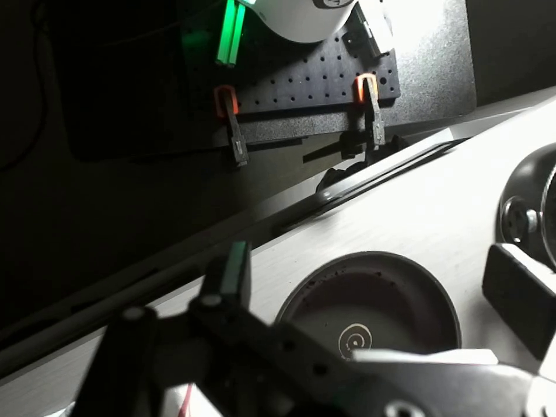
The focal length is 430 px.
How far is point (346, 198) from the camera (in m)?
0.708
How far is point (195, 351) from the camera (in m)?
0.111
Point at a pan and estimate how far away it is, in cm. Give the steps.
Position in the image: (407, 315)
Opposite edges: (280, 309), (448, 300)
Size in the image = sqrt((448 - 280)**2 + (309 - 300)**2) = 168 px
Real size ~ 24.9 cm
Depth = focal length * real size / size in the image = 430 * 24.9 / 168 = 63.7 cm
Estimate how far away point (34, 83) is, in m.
1.397
